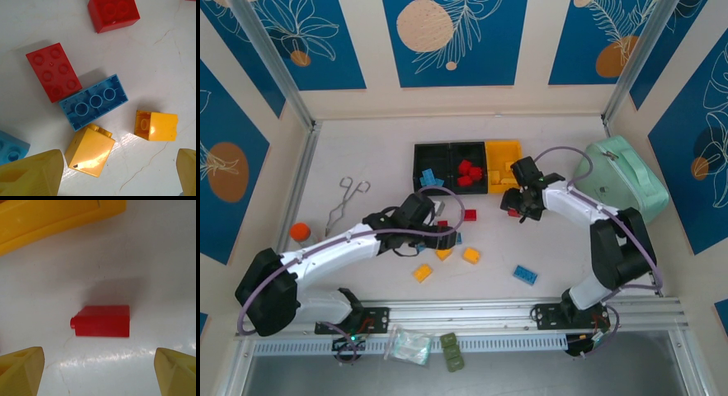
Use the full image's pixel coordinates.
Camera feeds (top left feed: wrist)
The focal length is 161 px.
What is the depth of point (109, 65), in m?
0.188
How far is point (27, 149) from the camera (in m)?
0.140
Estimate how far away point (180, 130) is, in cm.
23.3
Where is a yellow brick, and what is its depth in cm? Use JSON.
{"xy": [89, 150], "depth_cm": 14.7}
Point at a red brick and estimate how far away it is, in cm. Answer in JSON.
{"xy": [53, 72], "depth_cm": 14.5}
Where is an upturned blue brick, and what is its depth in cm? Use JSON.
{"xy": [93, 101], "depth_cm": 16.1}
